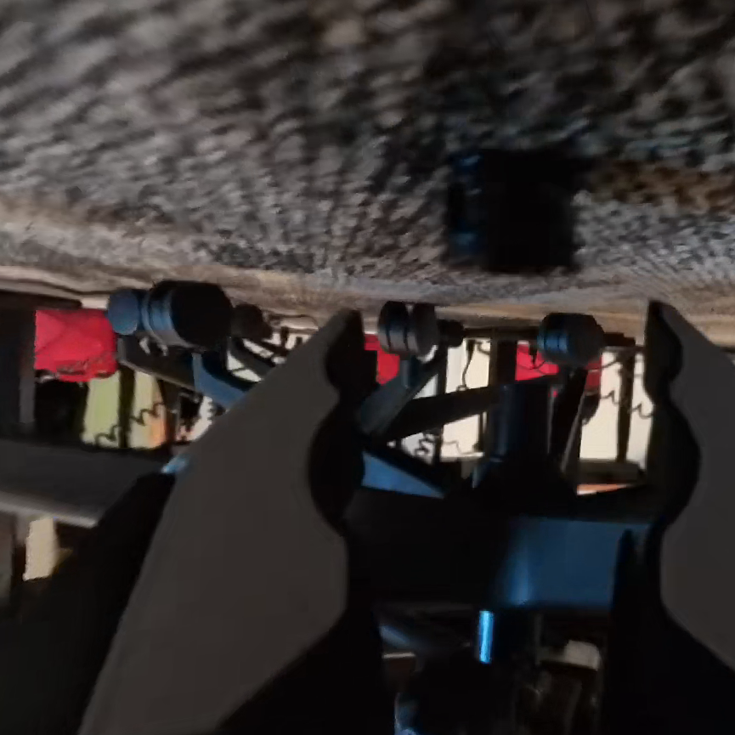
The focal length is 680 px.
**Question:** When you look at this photo, can you tell me which of the two, point (621, 692) or point (446, 631), is positioned farther away from the camera that took it?
**Answer:** point (446, 631)

**Question:** Which object has the greater depth, point (539, 241) or point (291, 189)?
**Answer:** point (291, 189)

**Question:** So which is further, point (334, 392) or point (70, 613)?
**Answer:** point (334, 392)

**Question:** What's the depth to point (691, 614)? (in centimeters)
**Answer:** 6.5 centimetres

